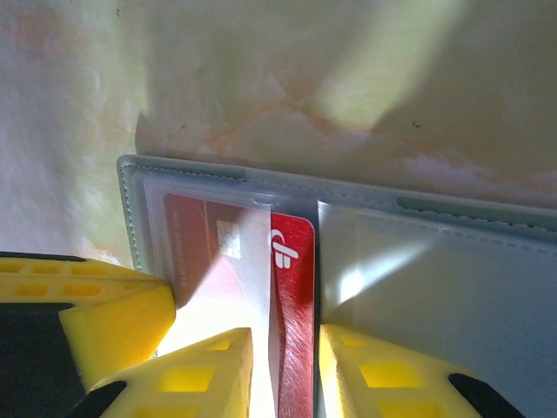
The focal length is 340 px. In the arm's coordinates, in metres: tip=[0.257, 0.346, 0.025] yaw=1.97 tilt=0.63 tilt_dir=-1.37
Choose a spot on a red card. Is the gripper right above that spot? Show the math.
Red card: pixel (291, 287)
Spot straight below the gripper: (295, 334)
Error right in the picture ≈ 0.000 m
Error up in the picture ≈ 0.014 m
Picture right, in the arm's axes = (cos(yaw), sin(yaw)) = (cos(1.97), sin(1.97)) = (-0.389, 0.921)
Picture up, in the arm's axes = (-sin(yaw), cos(yaw)) = (-0.921, -0.389)
Move = error right × picture right + error up × picture up = 0.000 × (-0.389, 0.921) + 0.014 × (-0.921, -0.389) = (-0.013, -0.005) m
Goal = tip + move = (0.257, 0.346) + (-0.013, -0.005) = (0.244, 0.341) m
Length of the move = √((-0.013)² + (-0.005)²) = 0.014 m
Lined up (within 0.02 m)? 0.014 < 0.02, so yes
